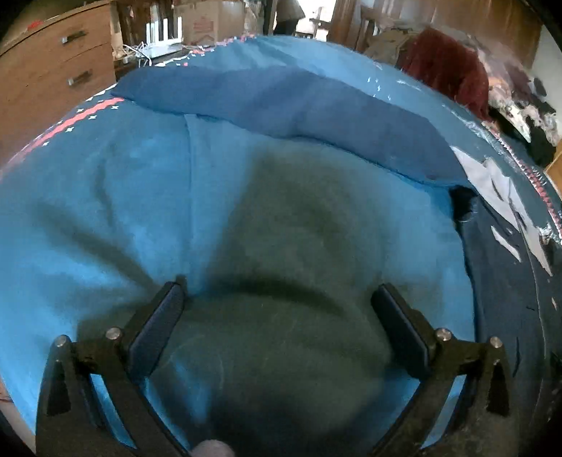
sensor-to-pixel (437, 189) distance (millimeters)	140
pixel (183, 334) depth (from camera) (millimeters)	83
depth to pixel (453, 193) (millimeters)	140
